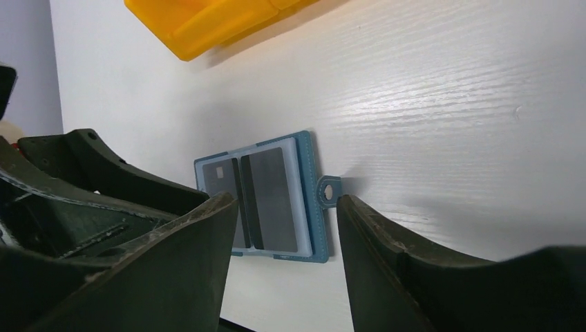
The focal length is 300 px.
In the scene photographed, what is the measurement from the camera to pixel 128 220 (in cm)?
17.5

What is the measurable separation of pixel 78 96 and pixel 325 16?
510mm

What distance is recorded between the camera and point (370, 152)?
0.696 feet

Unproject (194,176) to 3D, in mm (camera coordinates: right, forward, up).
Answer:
(-109, 337, -13)

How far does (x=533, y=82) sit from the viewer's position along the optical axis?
156 mm

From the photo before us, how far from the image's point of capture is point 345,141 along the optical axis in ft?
0.732

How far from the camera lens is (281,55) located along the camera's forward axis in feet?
0.834

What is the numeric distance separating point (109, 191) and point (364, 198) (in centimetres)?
19.4

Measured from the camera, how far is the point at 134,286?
54mm

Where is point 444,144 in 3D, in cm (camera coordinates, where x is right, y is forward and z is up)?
(9.5, 18.3, 1.3)

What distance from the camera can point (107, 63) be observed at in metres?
0.454

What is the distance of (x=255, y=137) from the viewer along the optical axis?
0.279 m

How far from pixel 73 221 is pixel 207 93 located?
185mm

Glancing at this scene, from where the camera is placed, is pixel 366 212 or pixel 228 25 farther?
pixel 228 25

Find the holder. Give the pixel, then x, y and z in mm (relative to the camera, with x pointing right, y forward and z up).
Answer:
[266, 205], at (-21, 263, -35)

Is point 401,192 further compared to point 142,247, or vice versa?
point 401,192

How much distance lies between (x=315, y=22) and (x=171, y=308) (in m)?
0.223

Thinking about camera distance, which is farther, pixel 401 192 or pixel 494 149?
pixel 401 192
